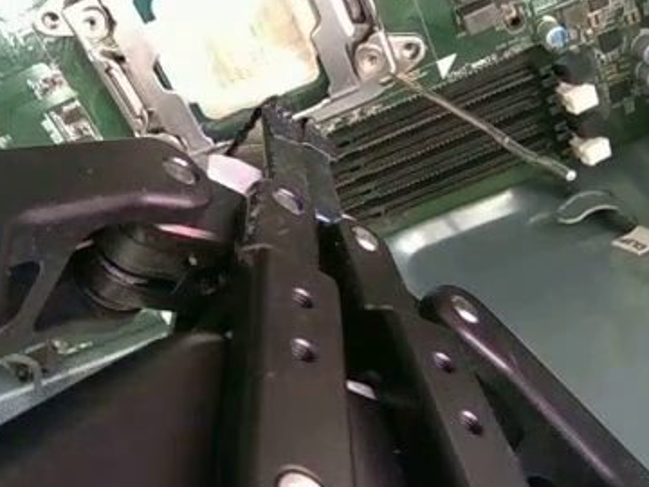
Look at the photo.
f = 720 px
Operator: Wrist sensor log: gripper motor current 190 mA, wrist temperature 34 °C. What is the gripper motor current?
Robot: The gripper motor current is 190 mA.
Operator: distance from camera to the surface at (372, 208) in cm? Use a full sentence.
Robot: From the viewpoint of this photo, the surface at (372, 208) is 25.1 centimeters away.
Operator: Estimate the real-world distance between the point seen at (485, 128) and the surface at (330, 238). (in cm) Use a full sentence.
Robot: distance from the point seen at (485, 128) to the surface at (330, 238) is roughly 12.6 centimeters
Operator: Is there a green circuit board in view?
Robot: Yes, there is.
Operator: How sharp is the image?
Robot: Somewhat soft and grainy
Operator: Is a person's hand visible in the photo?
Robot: No, none is visible.
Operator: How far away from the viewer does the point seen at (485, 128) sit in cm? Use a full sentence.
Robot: The camera depth at the point seen at (485, 128) is 23.6 centimeters.
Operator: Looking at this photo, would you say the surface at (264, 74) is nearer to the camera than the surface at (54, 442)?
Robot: nope
